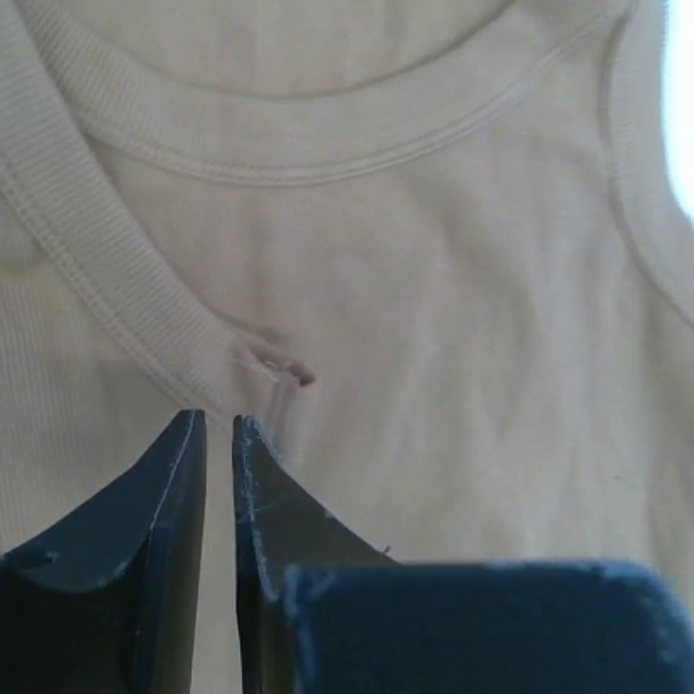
| the neckline seen at (194, 130) fingertip range | 82 mm |
| remaining fingertip advance to the tan cloth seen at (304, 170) | 77 mm |
| the tan cloth left-right relation to gripper | right |
